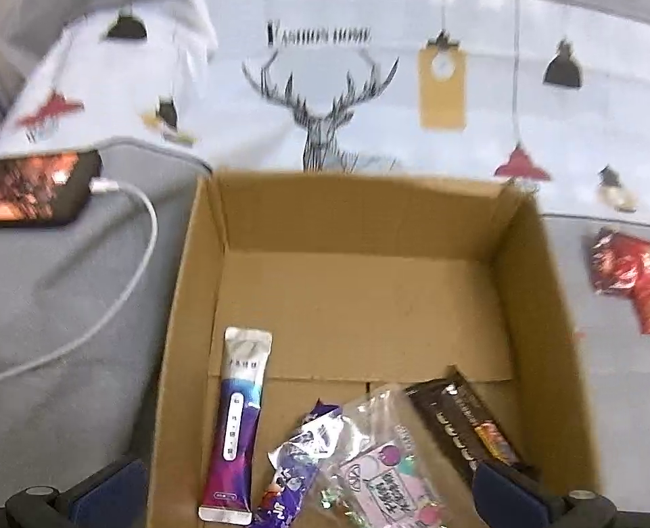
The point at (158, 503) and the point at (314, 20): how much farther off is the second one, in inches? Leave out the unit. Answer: 12.4
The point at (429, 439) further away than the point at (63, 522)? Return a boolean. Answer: true
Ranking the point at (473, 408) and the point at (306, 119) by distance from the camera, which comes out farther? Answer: point at (306, 119)
